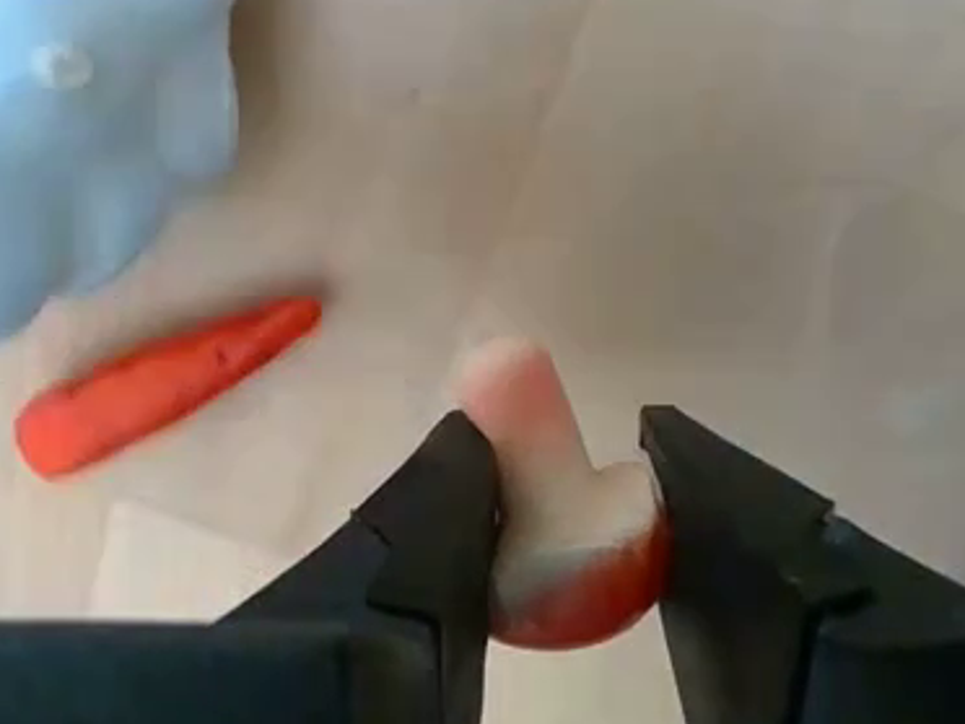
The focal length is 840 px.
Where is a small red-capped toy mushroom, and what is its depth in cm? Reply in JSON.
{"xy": [587, 538], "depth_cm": 8.7}
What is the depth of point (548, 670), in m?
0.152
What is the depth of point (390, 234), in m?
0.124
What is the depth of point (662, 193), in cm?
11.8
